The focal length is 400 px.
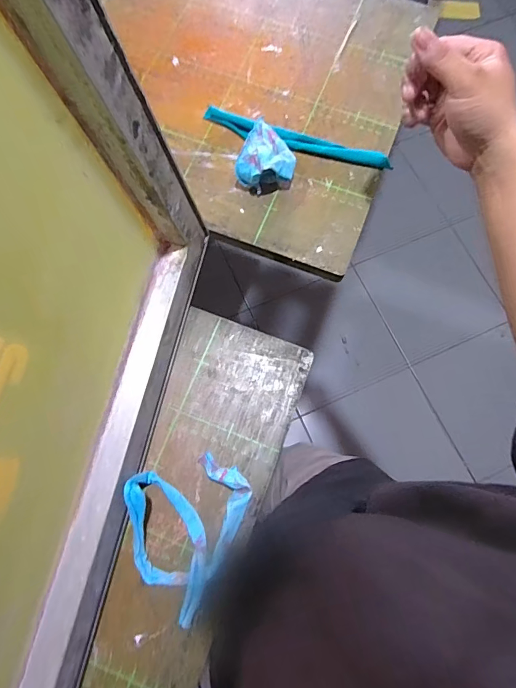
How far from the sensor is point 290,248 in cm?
41.4

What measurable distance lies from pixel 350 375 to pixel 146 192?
1169mm

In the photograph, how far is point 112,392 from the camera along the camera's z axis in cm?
32.4

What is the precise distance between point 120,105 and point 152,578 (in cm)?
34.1

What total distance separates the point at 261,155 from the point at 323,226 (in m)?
0.10

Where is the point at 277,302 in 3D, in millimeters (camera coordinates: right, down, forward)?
(64, -137, 1316)

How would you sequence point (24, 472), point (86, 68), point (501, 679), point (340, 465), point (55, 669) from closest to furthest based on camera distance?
point (501, 679) < point (86, 68) < point (24, 472) < point (55, 669) < point (340, 465)

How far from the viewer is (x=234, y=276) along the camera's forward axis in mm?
1317

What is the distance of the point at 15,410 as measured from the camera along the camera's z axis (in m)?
0.23

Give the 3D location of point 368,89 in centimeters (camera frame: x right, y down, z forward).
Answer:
(13.0, -29.9, 47.1)

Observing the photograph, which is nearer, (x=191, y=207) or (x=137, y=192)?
(x=137, y=192)

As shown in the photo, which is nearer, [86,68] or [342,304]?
[86,68]

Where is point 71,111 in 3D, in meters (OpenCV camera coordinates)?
(-0.109, -0.136, 0.234)

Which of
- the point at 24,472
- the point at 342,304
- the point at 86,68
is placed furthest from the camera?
the point at 342,304

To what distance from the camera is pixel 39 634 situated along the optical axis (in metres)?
0.28

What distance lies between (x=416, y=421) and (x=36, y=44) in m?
1.34

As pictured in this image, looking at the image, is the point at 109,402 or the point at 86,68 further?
the point at 109,402

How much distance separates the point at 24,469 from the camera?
0.24m

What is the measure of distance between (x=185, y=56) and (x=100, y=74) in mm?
329

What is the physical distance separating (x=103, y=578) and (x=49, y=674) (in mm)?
62

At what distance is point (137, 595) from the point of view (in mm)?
325

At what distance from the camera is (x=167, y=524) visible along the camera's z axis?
34.1cm

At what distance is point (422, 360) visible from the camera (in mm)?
1286
